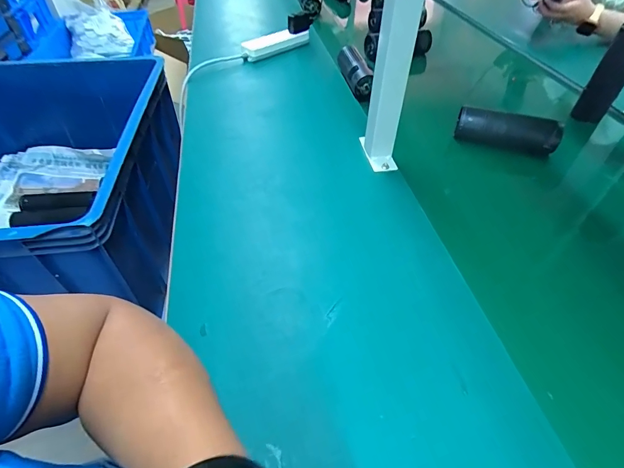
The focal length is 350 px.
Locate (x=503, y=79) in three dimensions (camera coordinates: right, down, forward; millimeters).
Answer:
(619, -498, 1139)

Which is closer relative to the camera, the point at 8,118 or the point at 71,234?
the point at 71,234

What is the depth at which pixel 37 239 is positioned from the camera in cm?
46.2

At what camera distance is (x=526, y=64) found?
3.352ft

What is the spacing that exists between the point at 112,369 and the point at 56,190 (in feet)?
2.58

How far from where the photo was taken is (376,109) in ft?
1.75

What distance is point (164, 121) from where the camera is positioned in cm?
82.9

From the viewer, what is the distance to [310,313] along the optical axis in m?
0.39

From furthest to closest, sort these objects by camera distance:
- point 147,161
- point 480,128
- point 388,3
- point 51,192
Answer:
point 51,192, point 147,161, point 480,128, point 388,3

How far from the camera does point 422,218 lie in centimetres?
50.0

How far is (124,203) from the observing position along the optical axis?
611 mm

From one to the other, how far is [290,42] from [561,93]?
38.86 inches

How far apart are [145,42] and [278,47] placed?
119.5 cm

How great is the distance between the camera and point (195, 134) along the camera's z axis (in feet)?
2.01

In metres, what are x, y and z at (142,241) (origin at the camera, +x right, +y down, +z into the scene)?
(-0.318, 0.014, 0.665)

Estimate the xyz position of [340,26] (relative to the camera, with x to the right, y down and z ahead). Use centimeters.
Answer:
(18.5, -133.5, 227.4)

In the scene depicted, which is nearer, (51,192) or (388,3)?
(388,3)

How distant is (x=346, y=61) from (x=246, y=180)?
415 millimetres

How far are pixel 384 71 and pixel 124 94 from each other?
694 mm

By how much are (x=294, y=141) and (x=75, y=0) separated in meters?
1.53

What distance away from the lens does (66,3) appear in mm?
1475

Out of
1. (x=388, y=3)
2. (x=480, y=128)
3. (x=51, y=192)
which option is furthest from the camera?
(x=51, y=192)

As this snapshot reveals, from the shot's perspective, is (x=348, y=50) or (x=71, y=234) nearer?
(x=71, y=234)
